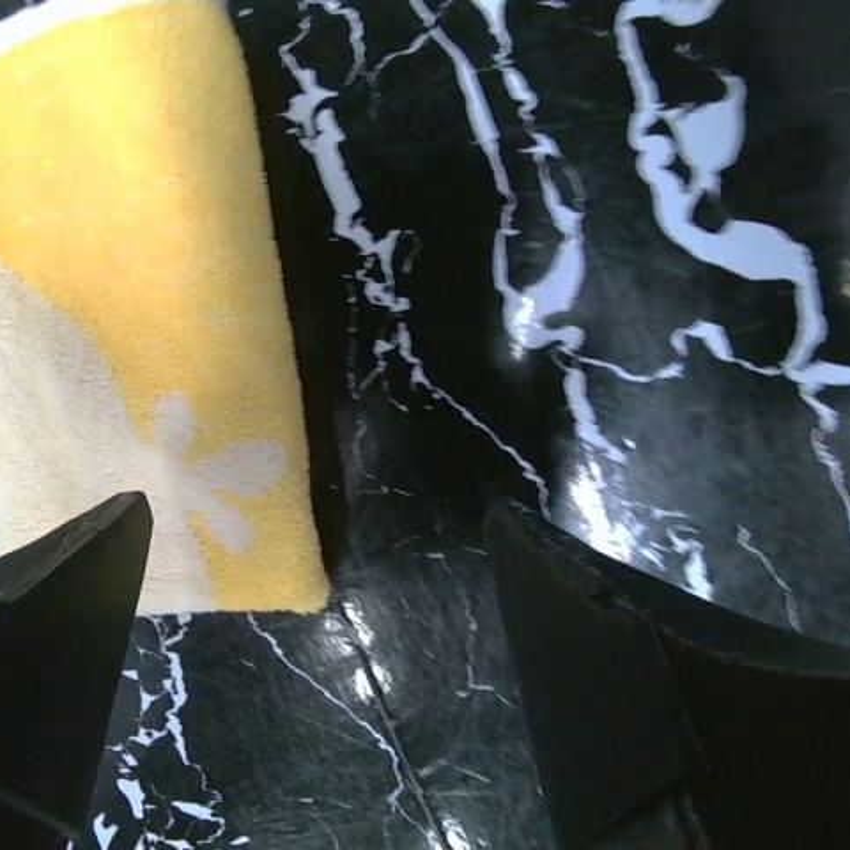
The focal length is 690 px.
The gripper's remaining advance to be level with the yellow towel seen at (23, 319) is 1.8 in.
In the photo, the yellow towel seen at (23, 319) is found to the left of the gripper.
